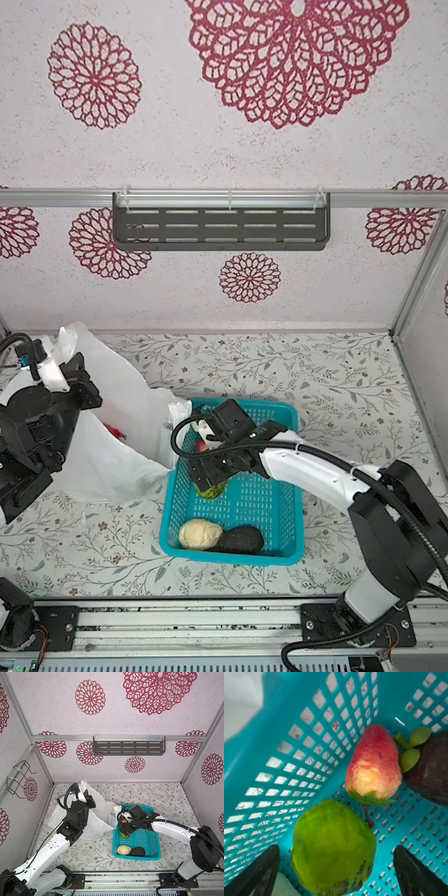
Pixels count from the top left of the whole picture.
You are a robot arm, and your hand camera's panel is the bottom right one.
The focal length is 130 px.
<question>Does the ray from the fingers go within 4 centimetres of the green fruit at pixel (329, 827)?</question>
<answer>Yes.</answer>
<question>For the next grasp on the small red fruit at pixel (372, 763), shift left or shift right?</question>
<answer>Right.</answer>
<question>What's the depth to the blue basket at pixel (237, 769)?</question>
<answer>Approx. 5.9 centimetres.</answer>
